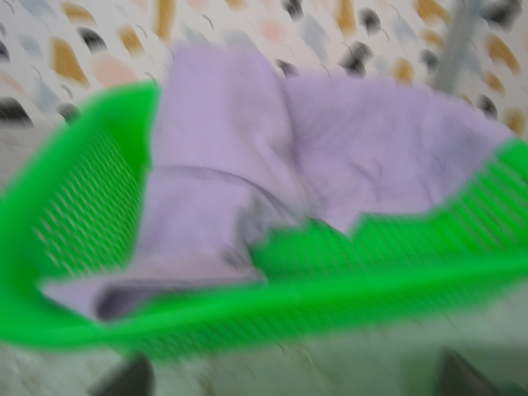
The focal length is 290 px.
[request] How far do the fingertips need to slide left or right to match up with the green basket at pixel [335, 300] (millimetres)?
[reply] right: 20 millimetres
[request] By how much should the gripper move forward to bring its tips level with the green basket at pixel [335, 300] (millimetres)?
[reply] 39 millimetres
